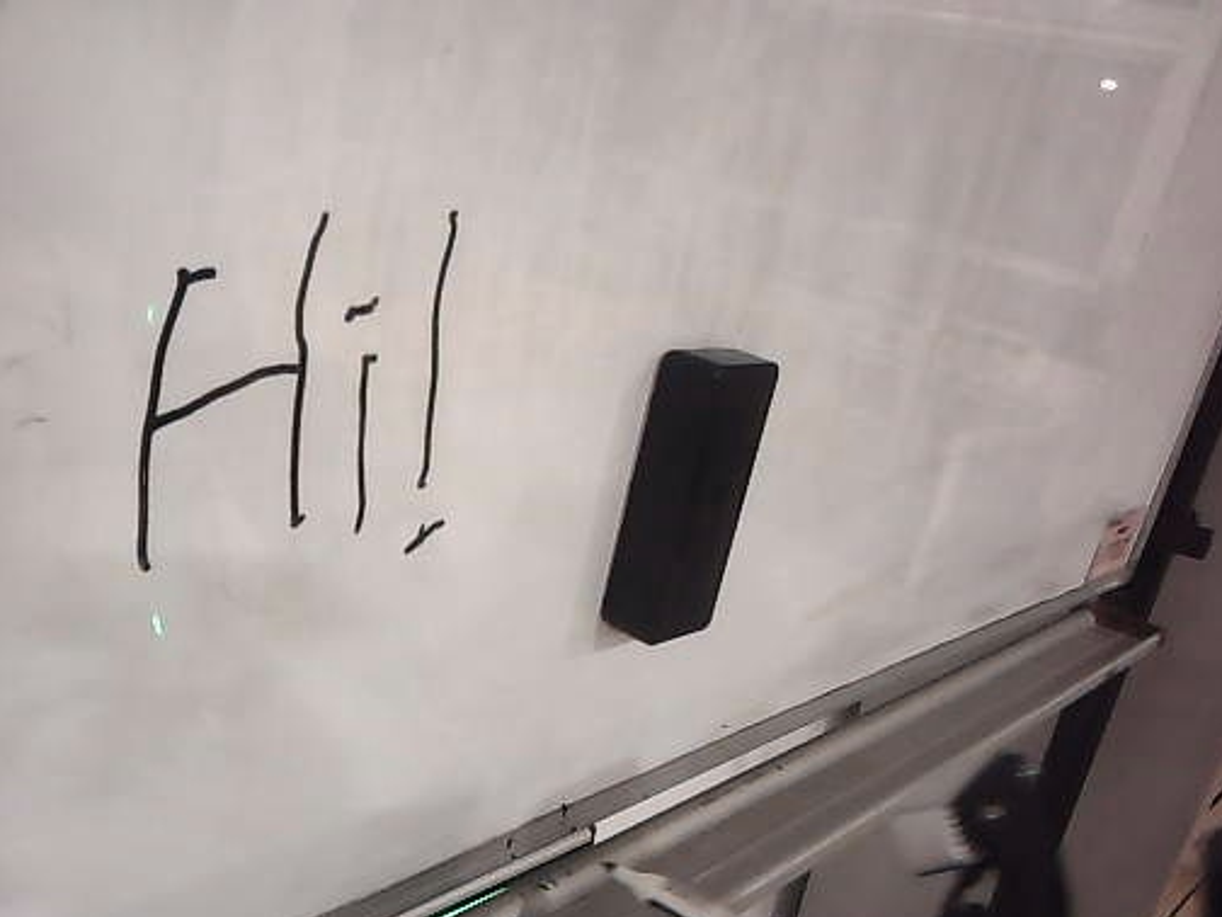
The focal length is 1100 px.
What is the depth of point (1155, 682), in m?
1.097
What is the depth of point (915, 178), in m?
0.521
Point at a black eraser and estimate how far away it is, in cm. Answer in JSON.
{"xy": [709, 406], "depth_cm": 43.5}
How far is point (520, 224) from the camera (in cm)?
35.9
